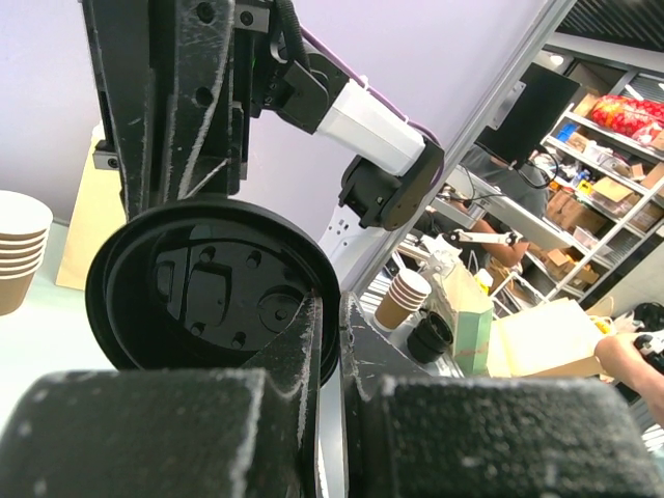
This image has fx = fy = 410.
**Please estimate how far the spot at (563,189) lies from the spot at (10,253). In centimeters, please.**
Just about 458.0 centimeters.

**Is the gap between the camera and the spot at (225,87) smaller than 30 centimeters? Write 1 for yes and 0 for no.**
1

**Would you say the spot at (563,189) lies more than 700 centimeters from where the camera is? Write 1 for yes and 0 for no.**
0

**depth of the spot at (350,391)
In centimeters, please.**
Somewhere near 4.1 centimeters.

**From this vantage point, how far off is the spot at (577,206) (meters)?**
Somewhere near 4.012 meters.

